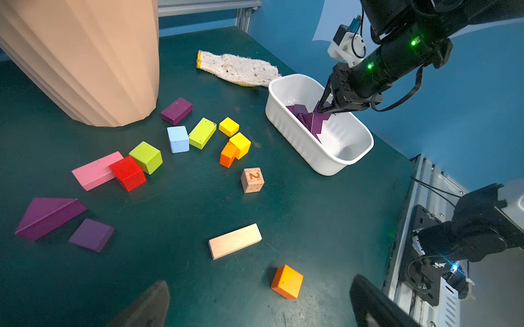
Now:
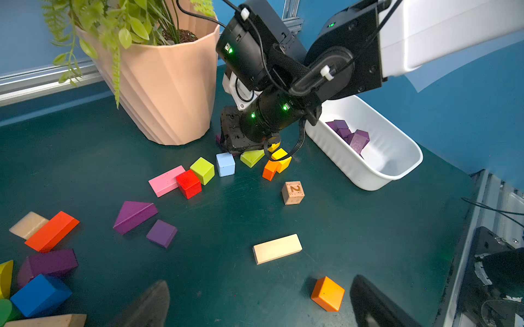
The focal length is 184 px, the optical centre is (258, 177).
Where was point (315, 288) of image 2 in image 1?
[275, 277]
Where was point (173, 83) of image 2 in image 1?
[93, 43]
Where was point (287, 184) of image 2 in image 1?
[246, 171]
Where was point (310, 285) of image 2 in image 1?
[270, 274]
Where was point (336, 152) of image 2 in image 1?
[296, 137]
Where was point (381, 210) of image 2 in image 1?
[338, 194]
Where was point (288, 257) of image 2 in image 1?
[247, 248]
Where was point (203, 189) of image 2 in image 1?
[148, 179]
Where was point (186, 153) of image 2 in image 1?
[126, 137]
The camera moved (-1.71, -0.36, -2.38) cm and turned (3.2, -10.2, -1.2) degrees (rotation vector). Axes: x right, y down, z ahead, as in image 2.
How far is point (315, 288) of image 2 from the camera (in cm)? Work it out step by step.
Same point in image 1: (275, 277)
Lens distortion: small, but non-square pixels can throw off triangulation
Estimated depth ≈ 27.0 cm
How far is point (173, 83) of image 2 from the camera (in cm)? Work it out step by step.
Same point in image 1: (93, 43)
Lens distortion: small, but non-square pixels can throw off triangulation
Estimated depth ≈ 26.1 cm
